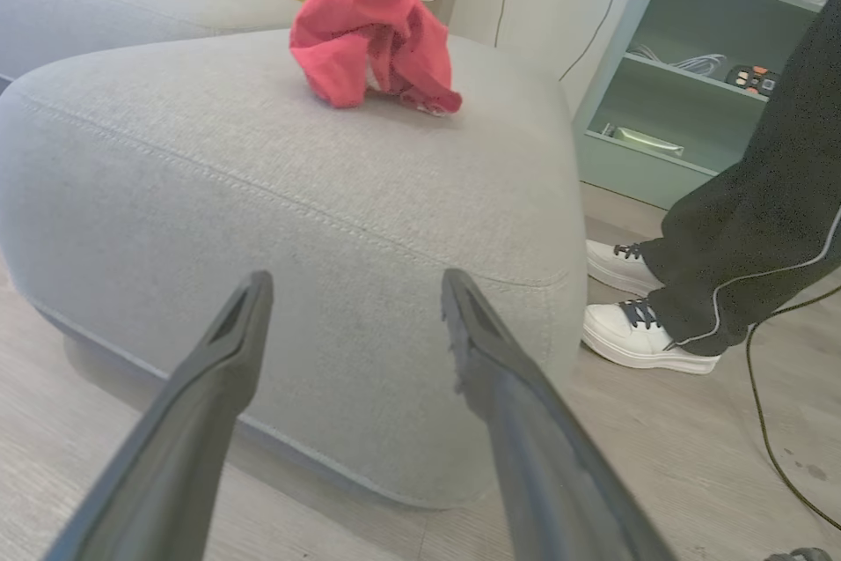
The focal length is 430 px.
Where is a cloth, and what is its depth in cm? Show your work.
Location: (366, 33)
Opposite edges: (290, 33), (446, 45)
Span in pixels = √((446 - 290)² + (45 - 33)²) = 156 px
Physical span ≈ 13.6 cm
Distance = focal length · physical span / span in pixels = 430 · 13.6 / 156 = 37.5 cm
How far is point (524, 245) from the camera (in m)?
0.304
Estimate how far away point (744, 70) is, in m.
1.264
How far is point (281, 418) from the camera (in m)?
0.362
